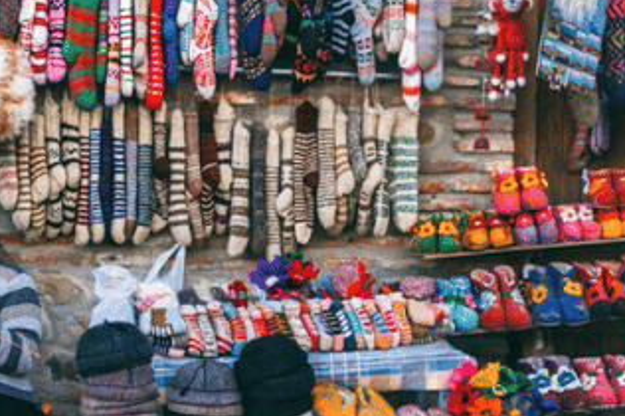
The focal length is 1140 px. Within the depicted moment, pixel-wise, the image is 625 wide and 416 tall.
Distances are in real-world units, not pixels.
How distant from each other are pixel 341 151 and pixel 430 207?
542 millimetres

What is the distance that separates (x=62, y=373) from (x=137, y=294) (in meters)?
0.65

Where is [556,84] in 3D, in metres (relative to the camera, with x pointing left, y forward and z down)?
(-1.11, 5.43, -0.56)

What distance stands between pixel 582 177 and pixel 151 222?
2.16 meters

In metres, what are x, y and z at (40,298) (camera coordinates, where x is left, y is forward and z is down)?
(1.24, 5.12, 0.41)

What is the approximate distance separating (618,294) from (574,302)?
21cm

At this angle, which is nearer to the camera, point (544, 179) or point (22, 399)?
point (22, 399)

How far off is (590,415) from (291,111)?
2.13m

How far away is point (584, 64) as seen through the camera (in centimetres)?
543

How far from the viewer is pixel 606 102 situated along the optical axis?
5.67m

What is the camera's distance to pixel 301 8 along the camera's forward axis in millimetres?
5120

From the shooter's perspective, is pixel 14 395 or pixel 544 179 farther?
pixel 544 179

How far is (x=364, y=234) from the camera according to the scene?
5494mm

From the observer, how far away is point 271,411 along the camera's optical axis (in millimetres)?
4507

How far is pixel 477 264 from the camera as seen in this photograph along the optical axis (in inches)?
225

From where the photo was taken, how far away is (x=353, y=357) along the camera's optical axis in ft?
16.0

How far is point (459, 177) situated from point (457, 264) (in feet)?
1.39

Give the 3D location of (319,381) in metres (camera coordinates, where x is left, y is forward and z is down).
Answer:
(-0.03, 4.81, 0.73)

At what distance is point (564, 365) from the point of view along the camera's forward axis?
5261 millimetres

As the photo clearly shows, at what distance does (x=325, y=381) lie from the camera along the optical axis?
479cm

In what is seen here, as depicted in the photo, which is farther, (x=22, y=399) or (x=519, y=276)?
(x=519, y=276)
